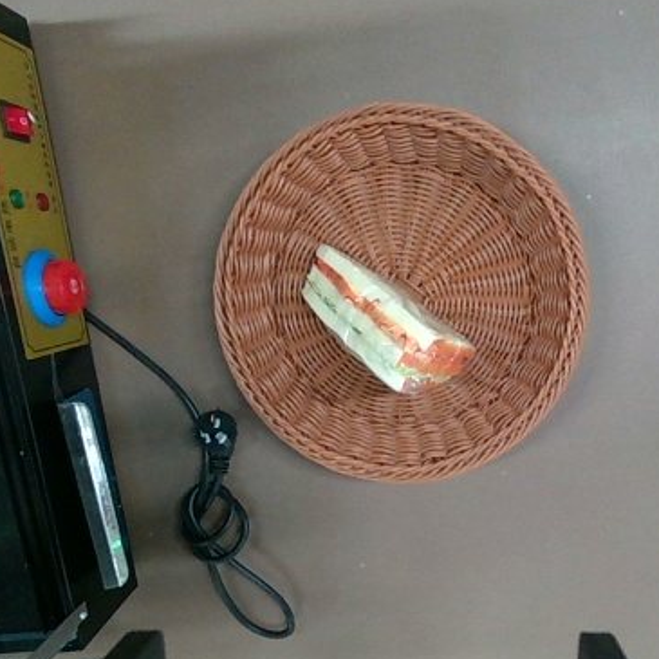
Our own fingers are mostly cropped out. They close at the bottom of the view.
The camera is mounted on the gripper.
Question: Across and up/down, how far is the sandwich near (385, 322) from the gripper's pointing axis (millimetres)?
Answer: Go 17 millimetres to the left and 64 millimetres up.

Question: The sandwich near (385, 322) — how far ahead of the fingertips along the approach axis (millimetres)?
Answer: 352 millimetres from the fingertips.

